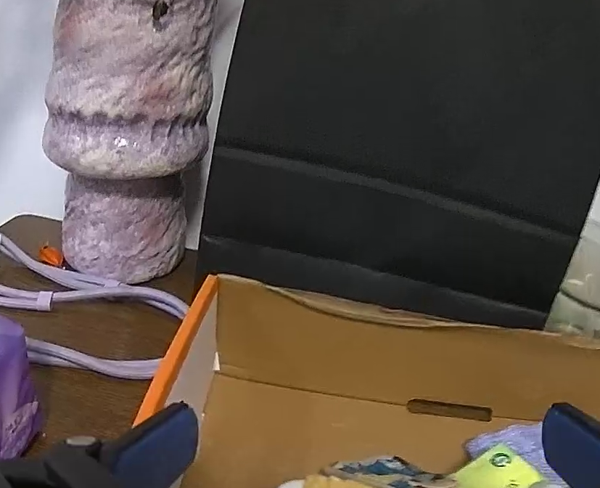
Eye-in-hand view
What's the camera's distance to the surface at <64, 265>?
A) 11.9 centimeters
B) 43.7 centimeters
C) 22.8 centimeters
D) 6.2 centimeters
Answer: B) 43.7 centimeters
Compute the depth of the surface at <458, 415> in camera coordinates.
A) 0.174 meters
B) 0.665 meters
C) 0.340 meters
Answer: C) 0.340 meters
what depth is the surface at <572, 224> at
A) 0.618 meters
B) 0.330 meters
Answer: B) 0.330 meters
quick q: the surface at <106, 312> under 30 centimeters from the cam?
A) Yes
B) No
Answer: B) No
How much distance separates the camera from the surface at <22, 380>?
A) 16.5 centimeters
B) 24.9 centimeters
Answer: B) 24.9 centimeters
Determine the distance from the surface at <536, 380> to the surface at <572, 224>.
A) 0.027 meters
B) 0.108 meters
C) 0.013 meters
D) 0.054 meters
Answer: B) 0.108 meters
